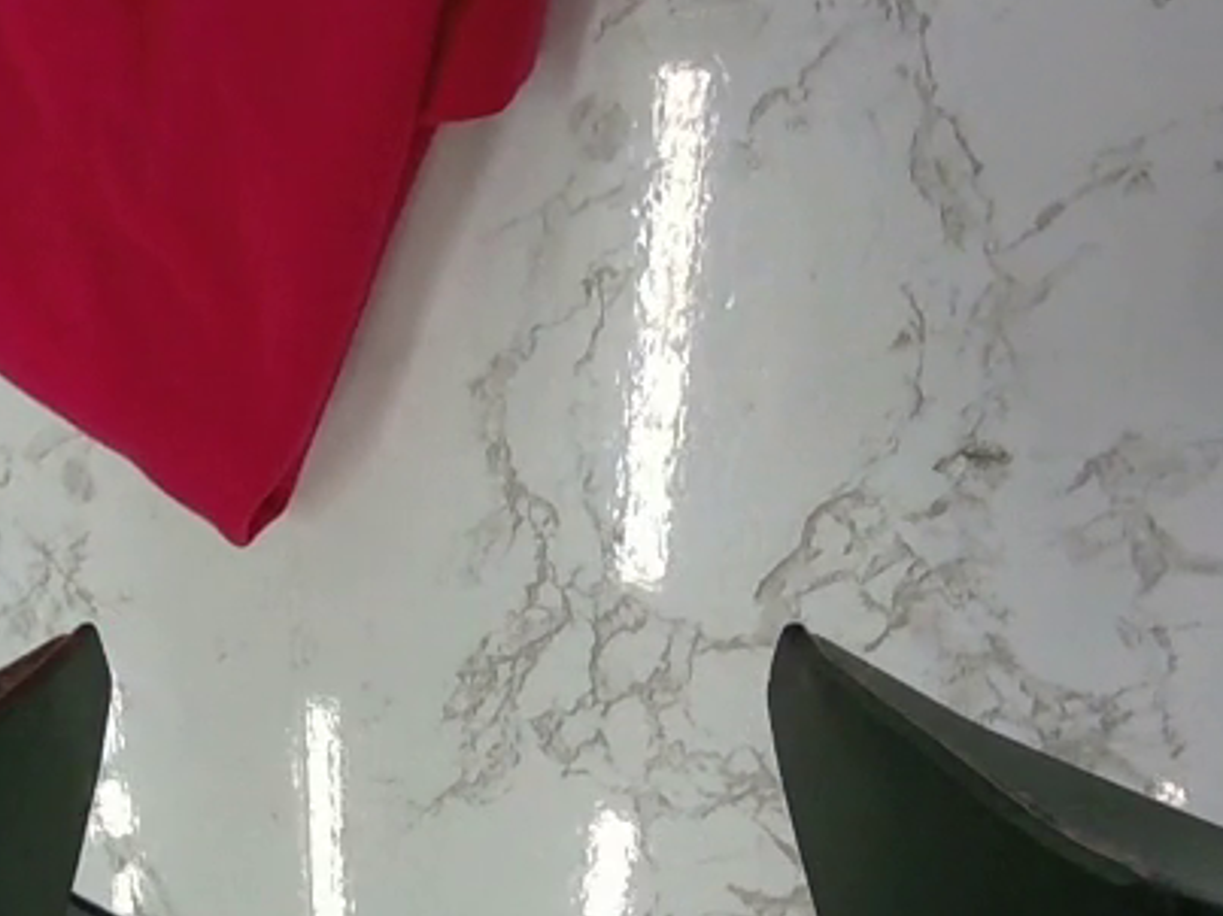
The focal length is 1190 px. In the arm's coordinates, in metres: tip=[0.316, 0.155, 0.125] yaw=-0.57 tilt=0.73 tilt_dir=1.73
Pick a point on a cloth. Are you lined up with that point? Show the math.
Cloth: at (128, 40)
Where the gripper would land if it went straight down: (727, 437)
Gap right in the picture ≈ -0.118 m
Gap up in the picture ≈ 0.078 m
Picture right, in the arm's axes = (cos(yaw), sin(yaw)) = (cos(-0.57), sin(-0.57)) = (0.842, -0.540)
Picture up, in the arm's axes = (-sin(yaw), cos(yaw)) = (0.540, 0.842)
Move = gap right × picture right + gap up × picture up = -0.118 × (0.842, -0.540) + 0.078 × (0.540, 0.842) = (-0.057, 0.129) m
Goal = tip + move = (0.316, 0.155) + (-0.057, 0.129) = (0.259, 0.284) m
Distance to move = √((-0.057)² + 0.129²) = 0.141 m
Lined up (within 0.02 m)? 0.141 ≥ 0.02, so no
